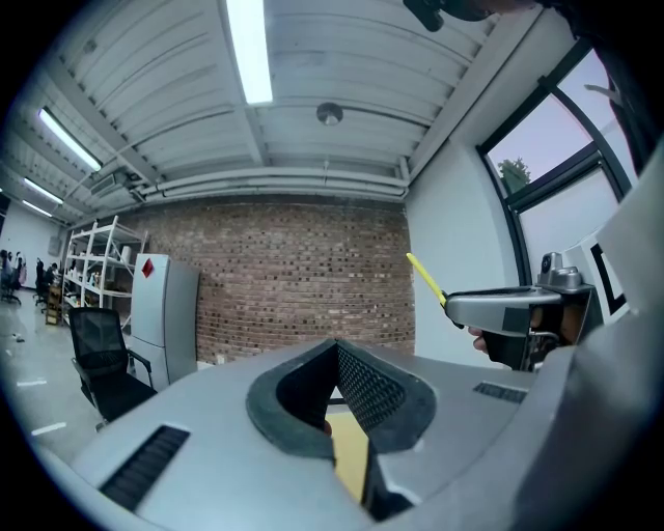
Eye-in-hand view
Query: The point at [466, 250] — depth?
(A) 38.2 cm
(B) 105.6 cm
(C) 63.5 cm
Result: B
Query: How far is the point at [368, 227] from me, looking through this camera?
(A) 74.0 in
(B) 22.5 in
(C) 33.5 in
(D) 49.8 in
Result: A
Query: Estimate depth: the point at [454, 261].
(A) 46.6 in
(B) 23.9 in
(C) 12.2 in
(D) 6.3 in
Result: A
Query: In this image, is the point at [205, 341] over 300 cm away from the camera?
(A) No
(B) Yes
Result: A
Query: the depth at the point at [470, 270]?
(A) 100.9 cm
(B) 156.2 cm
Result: A
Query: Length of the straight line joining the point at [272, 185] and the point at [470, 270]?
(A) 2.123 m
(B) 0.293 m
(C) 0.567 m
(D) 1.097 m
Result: A
